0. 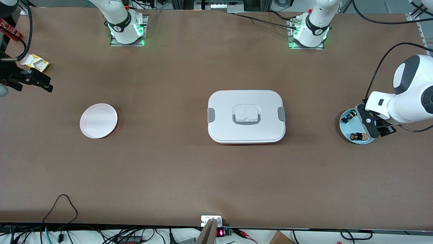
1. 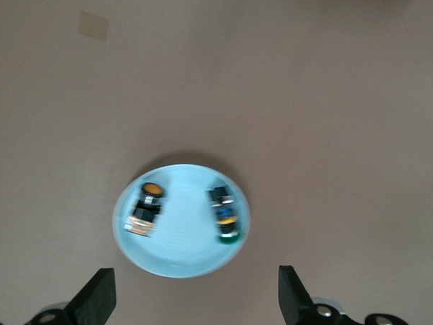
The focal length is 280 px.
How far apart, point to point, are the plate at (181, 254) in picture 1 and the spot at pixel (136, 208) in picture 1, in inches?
4.6 inches

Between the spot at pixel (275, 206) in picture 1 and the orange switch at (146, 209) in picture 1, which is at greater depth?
The spot at pixel (275, 206) in picture 1

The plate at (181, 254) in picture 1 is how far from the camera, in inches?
16.7 inches

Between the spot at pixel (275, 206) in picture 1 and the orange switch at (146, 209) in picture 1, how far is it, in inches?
7.5 inches

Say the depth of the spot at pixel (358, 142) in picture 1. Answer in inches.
15.7 inches

